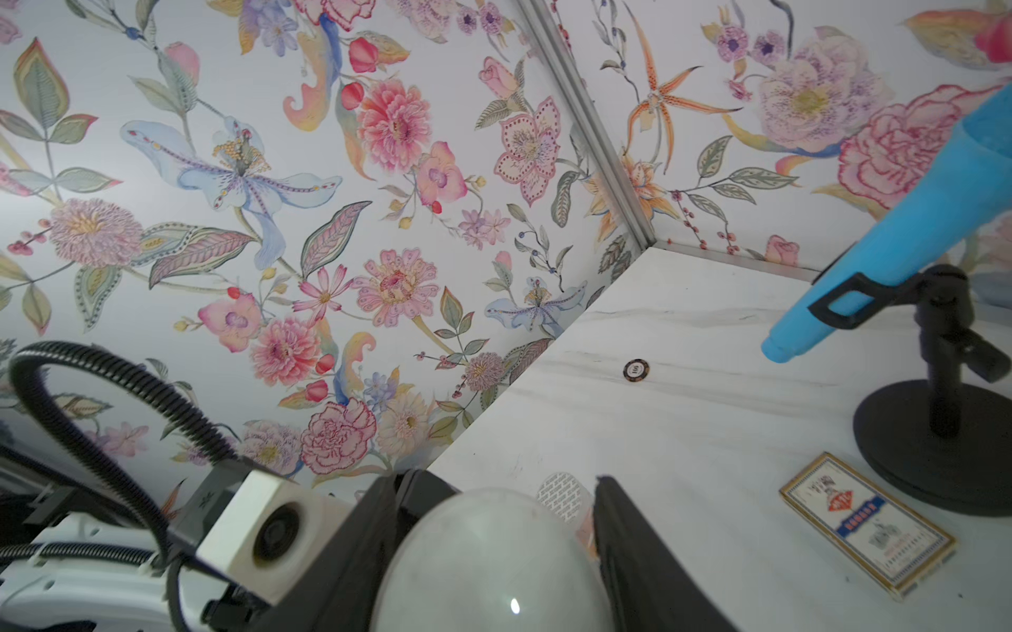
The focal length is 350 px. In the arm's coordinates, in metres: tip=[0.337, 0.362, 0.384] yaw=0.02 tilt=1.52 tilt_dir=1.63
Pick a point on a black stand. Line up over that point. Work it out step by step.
Black stand: at (908, 428)
Going straight down, the gripper lands at: (496, 504)
Error right in the picture: about 0.214 m
Error up in the picture: about 0.170 m
Picture right, in the arm's axes = (cos(yaw), sin(yaw)) = (cos(0.02), sin(0.02)) = (1.000, 0.020)
Picture up, in the arm's axes = (-sin(yaw), cos(yaw)) = (-0.020, 1.000)
Move = error right * picture right + error up * picture up = 0.214 * (1.000, 0.020) + 0.170 * (-0.020, 1.000) = (0.211, 0.174) m
New position = tip + move = (0.337, 0.362) + (0.211, 0.174) = (0.548, 0.536) m
Distance to move = sqrt(0.211^2 + 0.174^2) = 0.273 m
Lined up already (within 0.02 m)? 0.273 >= 0.02, so no
